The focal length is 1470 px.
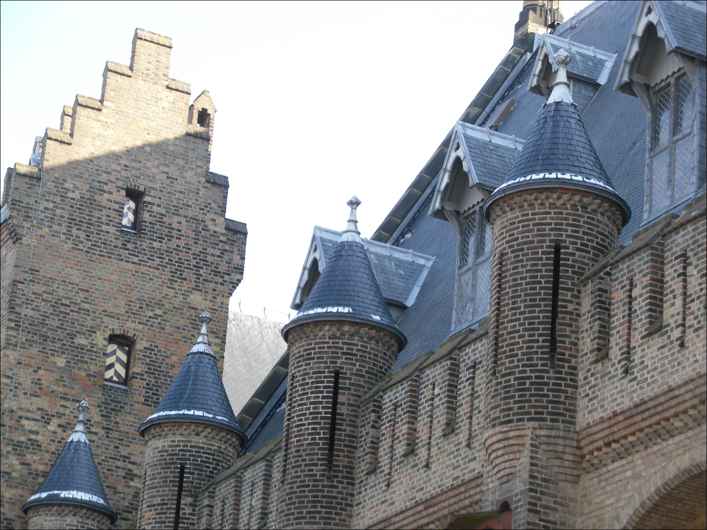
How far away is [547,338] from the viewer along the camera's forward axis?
17234mm

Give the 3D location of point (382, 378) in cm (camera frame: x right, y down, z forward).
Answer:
(45, 174, 2242)

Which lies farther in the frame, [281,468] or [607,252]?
[281,468]

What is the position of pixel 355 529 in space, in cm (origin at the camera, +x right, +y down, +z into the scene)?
(2, 385, 2130)

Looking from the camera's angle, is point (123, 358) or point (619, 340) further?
point (123, 358)

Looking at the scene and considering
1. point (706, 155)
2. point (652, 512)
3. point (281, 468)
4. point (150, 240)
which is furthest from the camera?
point (150, 240)

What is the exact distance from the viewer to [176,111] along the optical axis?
34.9m

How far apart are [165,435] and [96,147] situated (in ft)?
28.5

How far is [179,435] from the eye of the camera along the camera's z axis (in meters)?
27.5

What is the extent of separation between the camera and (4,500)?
29859 mm

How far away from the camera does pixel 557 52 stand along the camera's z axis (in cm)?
2242

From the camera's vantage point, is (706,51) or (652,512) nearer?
(652,512)

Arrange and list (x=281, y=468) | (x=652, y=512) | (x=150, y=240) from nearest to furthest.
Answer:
(x=652, y=512)
(x=281, y=468)
(x=150, y=240)

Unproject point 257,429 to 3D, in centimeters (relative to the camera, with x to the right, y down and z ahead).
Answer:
(-200, 341, 3038)

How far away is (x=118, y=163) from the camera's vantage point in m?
33.6

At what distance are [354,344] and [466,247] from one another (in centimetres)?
262

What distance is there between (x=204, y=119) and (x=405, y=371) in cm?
1576

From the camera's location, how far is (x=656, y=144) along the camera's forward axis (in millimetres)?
19766

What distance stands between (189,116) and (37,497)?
34.2ft

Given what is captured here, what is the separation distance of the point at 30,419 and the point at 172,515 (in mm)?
5171

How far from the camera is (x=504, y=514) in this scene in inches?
663

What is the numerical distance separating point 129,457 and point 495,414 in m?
15.8

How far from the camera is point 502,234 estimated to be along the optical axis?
18.4 m
